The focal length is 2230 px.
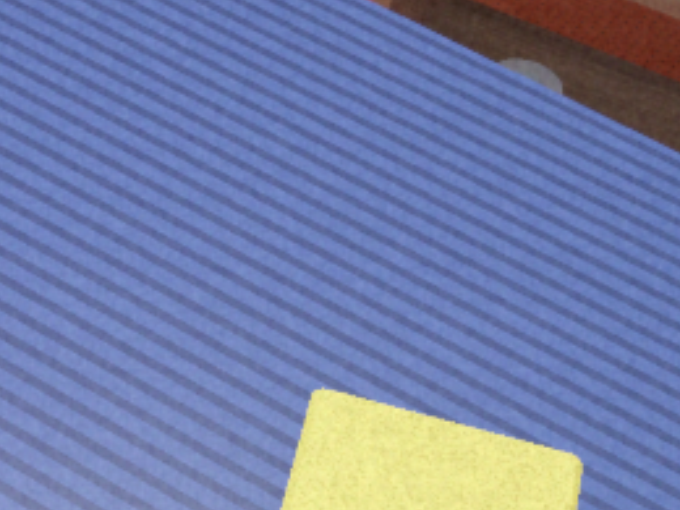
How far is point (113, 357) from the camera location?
2.013 ft

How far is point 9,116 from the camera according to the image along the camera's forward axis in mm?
682

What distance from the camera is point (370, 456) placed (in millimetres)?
570

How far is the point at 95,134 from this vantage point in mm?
683
